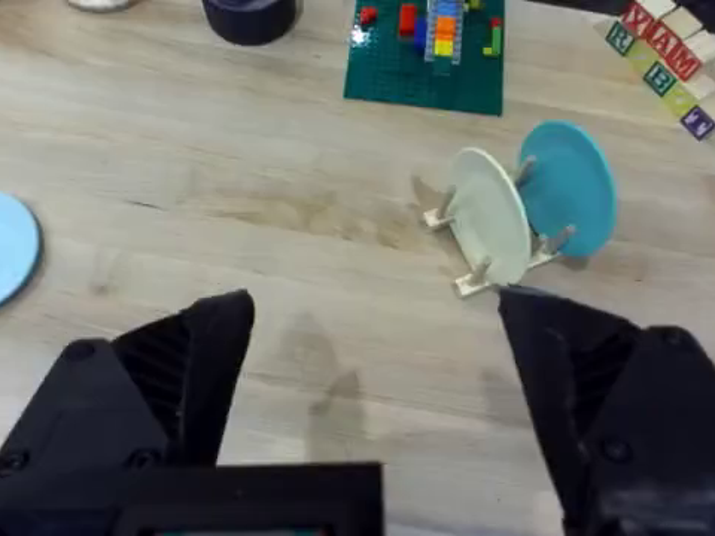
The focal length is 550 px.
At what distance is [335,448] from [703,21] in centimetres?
192.9

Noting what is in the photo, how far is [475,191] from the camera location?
43.4cm

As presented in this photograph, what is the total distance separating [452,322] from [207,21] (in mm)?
395

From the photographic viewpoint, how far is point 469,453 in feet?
1.447

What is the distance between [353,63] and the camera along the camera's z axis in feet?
1.814

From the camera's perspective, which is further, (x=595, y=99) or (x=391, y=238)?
(x=595, y=99)

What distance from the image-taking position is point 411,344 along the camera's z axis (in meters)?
0.467

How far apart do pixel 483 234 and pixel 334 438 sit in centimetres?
20.6

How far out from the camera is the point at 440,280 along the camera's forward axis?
1.595 feet

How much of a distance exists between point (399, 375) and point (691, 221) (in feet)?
1.050

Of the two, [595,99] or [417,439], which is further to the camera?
[595,99]

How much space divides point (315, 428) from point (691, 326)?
0.344 metres

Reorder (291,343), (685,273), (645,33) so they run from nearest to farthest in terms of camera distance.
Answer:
(291,343) → (685,273) → (645,33)

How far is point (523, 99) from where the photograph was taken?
1.800 ft

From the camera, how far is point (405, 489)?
431mm

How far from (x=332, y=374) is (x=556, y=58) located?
401 mm

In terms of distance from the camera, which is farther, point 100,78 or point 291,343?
point 100,78

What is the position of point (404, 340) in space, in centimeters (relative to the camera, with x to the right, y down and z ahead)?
(4.0, 6.2, 46.8)

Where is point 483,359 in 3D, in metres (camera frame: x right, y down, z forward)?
(0.108, 0.079, 0.465)

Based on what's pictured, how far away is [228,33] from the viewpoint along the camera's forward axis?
0.545 m

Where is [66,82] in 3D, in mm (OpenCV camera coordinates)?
(-284, -181, 537)

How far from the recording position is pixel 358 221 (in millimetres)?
501

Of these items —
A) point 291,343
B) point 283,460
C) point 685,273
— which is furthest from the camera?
point 685,273
